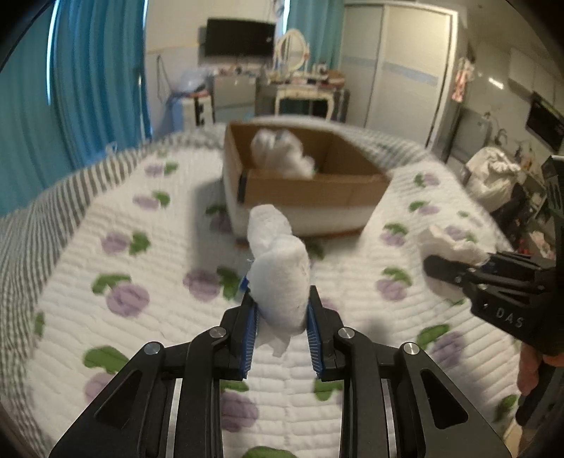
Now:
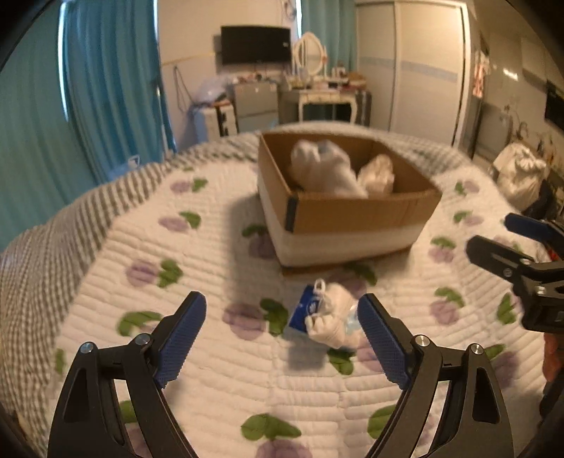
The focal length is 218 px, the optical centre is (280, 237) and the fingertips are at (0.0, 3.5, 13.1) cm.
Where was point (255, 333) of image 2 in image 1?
[210, 296]
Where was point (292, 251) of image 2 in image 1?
[243, 223]
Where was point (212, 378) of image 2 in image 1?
[170, 331]
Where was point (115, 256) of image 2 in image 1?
[92, 229]
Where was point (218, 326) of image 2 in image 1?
[178, 288]
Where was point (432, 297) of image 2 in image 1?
[379, 275]
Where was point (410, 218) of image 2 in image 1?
[356, 201]
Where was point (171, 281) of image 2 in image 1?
[140, 250]
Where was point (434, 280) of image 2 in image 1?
[382, 261]
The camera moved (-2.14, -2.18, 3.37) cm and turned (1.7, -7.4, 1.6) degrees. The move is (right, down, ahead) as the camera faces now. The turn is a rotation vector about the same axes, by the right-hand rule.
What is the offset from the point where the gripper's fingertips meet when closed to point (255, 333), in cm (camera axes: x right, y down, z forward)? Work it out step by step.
Same point in image 1: (210, 296)
Lens distortion: too large to triangulate
Estimated depth ≈ 20.4 cm
Right of the camera ≈ -2.5 cm
Down from the camera ≈ 9.7 cm
From the fingertips = (right, down, depth) - fingertips = (-2.5, 9.7, 20.4) - (0.0, 3.5, 13.1) = (-2.5, 6.2, 7.3) cm
Is that point where the fingertips would close? no
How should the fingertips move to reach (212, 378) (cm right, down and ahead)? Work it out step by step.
Same point in image 1: (170, 331)
Lens distortion: too large to triangulate
Estimated depth ≈ 15.2 cm
Right of the camera ≈ -5.8 cm
Down from the camera ≈ 12.1 cm
From the fingertips = (right, down, depth) - fingertips = (-5.8, 12.1, 15.2) - (0.0, 3.5, 13.1) = (-5.8, 8.6, 2.1) cm
Is that point where the fingertips would close? no
